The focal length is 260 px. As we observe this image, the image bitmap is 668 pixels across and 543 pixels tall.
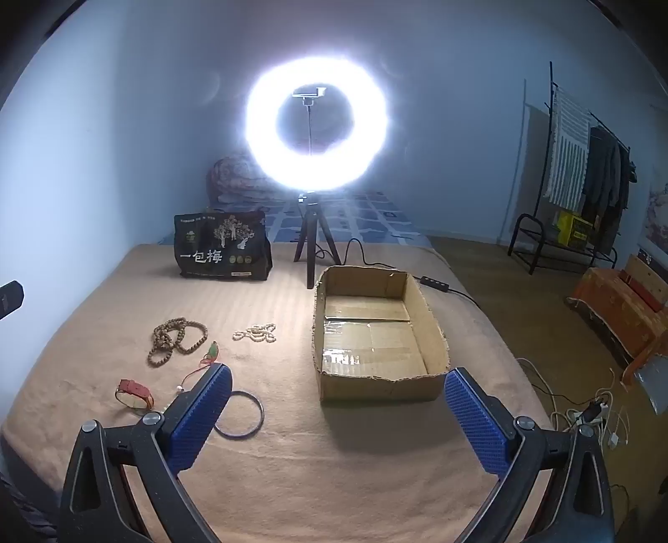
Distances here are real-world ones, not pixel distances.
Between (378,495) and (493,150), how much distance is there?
87.17 inches

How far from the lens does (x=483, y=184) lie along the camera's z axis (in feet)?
5.543

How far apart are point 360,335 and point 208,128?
132.2 cm

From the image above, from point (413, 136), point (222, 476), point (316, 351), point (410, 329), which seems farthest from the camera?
point (413, 136)

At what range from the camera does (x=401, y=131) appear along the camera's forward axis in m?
1.507

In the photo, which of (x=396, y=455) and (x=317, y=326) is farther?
(x=317, y=326)

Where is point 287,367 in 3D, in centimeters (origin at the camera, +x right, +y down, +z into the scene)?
(-7.0, 11.2, 35.9)

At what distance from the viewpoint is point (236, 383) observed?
324mm

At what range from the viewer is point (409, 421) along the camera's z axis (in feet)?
0.950

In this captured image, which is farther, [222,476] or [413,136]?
[413,136]

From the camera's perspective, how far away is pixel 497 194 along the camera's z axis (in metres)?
1.726

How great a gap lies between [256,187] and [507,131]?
194.1 cm

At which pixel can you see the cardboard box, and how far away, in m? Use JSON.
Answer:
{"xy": [436, 334], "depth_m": 0.351}

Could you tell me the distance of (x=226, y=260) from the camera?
1.784 feet

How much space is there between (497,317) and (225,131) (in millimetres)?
1822

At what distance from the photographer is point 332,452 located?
253mm

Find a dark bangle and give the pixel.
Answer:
(240, 414)

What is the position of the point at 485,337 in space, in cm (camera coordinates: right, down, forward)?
(29.0, 9.2, 43.3)

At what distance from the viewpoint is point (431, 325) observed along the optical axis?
376mm
